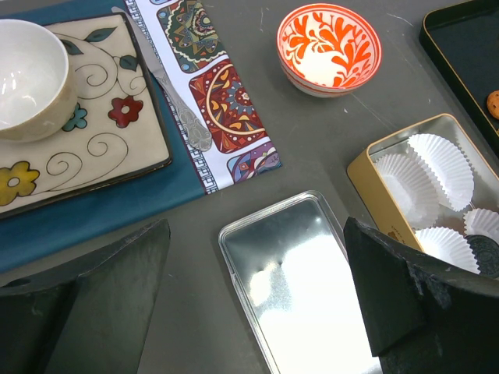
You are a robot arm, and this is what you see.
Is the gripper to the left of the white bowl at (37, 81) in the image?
no
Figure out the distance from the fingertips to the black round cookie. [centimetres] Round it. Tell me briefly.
About 29 cm straight-line.
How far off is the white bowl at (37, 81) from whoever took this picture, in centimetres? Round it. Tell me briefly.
32 cm.
